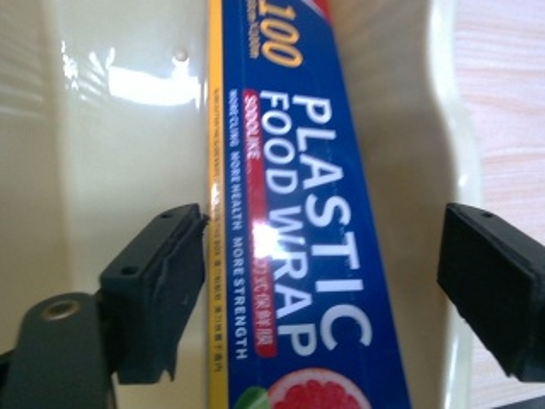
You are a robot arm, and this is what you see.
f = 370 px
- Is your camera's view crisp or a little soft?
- A little soft and grainy
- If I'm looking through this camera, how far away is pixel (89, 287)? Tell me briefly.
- The z-distance from the camera to pixel (89, 287) is 221 mm.
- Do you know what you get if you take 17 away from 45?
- Taking 17 away from 45 leaves 28.
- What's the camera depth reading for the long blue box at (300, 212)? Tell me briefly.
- The long blue box at (300, 212) lies at roughly 115 mm from the camera.
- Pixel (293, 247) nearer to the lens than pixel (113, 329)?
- No
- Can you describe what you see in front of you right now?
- A long blue box labelled "Plastic Food Wrap", with a picture of cut citrus fruit on it, lies in a shiny cream container. My two black gripper fingers are at the left and right of the view. A pale surface with a wood-grain look shows beyond the container on the right.
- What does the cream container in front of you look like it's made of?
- Glossy, smooth plastic
